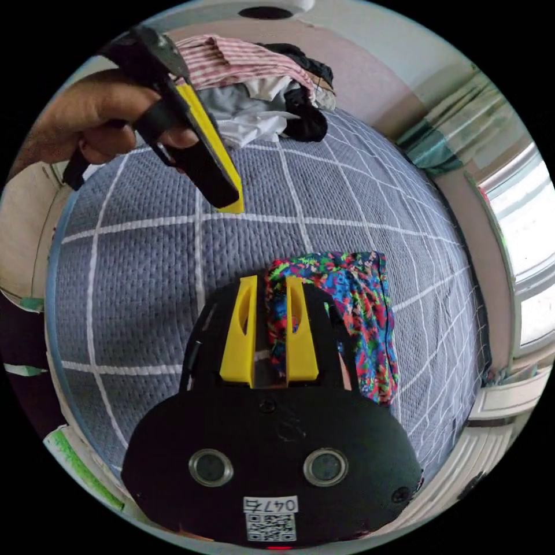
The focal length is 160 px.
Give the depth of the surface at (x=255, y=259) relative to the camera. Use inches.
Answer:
7.3 inches
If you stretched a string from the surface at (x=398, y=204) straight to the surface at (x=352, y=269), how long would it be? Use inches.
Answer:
13.9 inches
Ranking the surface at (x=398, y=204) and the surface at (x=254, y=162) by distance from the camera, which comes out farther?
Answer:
the surface at (x=398, y=204)
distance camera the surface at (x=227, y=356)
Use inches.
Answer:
2.6 inches
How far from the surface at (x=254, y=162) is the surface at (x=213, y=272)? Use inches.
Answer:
7.7 inches
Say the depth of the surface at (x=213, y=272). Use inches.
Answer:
6.5 inches
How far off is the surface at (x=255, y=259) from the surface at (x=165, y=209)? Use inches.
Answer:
5.2 inches
